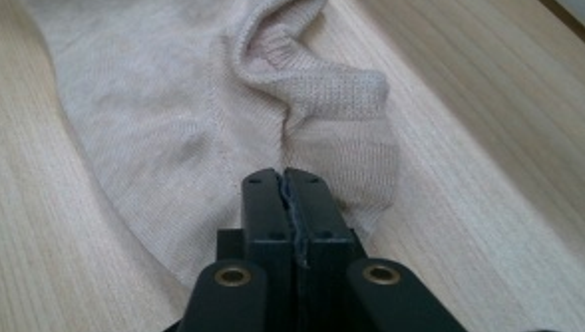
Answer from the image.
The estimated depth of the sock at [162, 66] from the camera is 12.2 cm.
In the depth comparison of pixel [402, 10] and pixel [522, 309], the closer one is pixel [522, 309].
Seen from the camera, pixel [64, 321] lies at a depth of 10.7 cm.
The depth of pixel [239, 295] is 5.8 cm.
